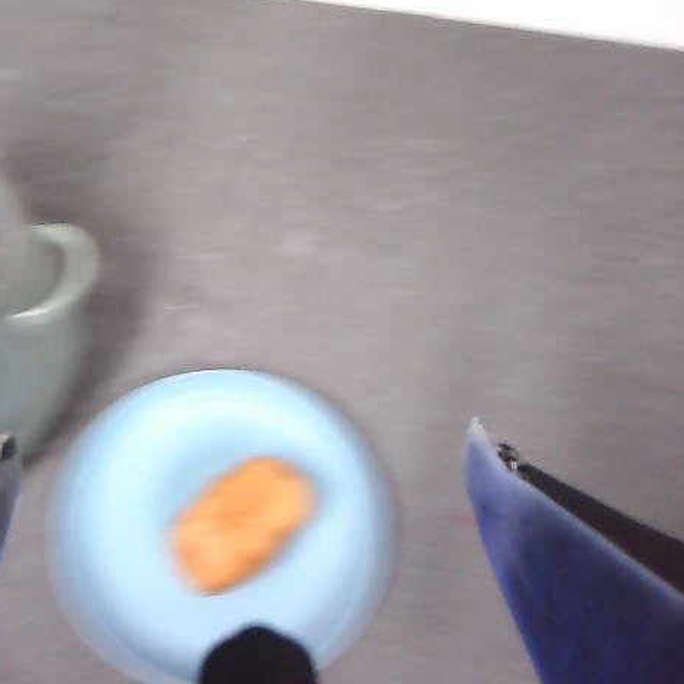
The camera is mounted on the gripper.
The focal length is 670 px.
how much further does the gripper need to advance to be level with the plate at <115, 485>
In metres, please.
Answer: 0.262
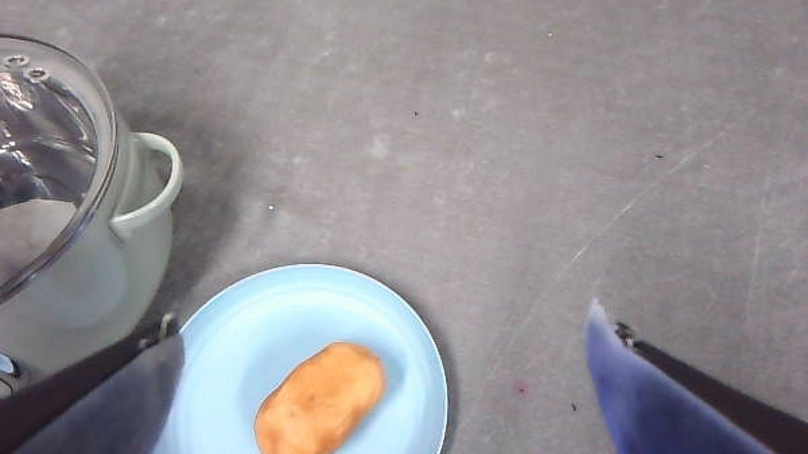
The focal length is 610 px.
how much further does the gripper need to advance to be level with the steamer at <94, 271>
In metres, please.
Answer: 0.226
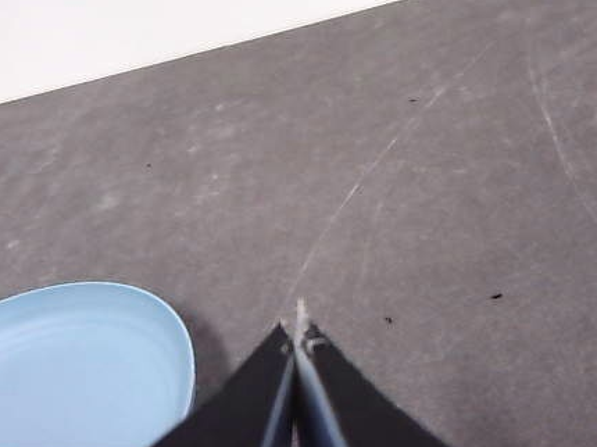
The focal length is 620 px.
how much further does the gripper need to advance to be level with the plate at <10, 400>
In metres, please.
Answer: 0.148
